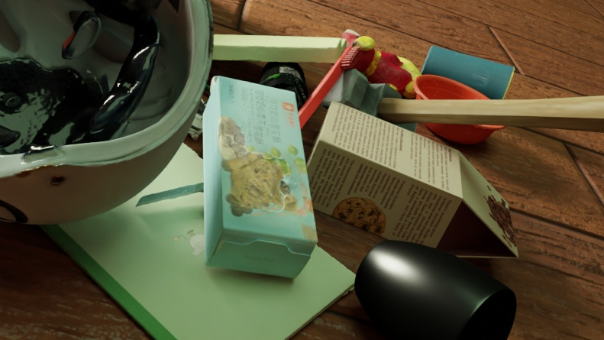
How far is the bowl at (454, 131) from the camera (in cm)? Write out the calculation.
Opposite edges: (413, 84), (503, 128)
True size ≈ 13.0 cm
Apparent size = sqrt((503 - 413)^2 + (128 - 84)^2) = 100 px
Focal length ≈ 700 px
Depth = focal length * true size / apparent size = 700 * 13.0 / 100 = 91.0 cm
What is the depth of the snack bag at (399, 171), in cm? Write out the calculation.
Opposite edges: (306, 166), (518, 251)
True size ≈ 22.0 cm
Apparent size = sqrt((518 - 306)^2 + (251 - 166)^2) = 228 px
Depth = focal length * true size / apparent size = 700 * 22.0 / 228 = 67.5 cm
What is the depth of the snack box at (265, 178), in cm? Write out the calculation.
Opposite edges: (255, 82), (260, 274)
True size ≈ 15.7 cm
Apparent size = sqrt((260 - 255)^2 + (274 - 82)^2) = 192 px
Depth = focal length * true size / apparent size = 700 * 15.7 / 192 = 57.2 cm
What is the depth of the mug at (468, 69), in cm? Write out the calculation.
Opposite edges: (424, 60), (510, 83)
True size ≈ 12.9 cm
Apparent size = sqrt((510 - 424)^2 + (83 - 60)^2) = 89 px
Depth = focal length * true size / apparent size = 700 * 12.9 / 89 = 101.5 cm
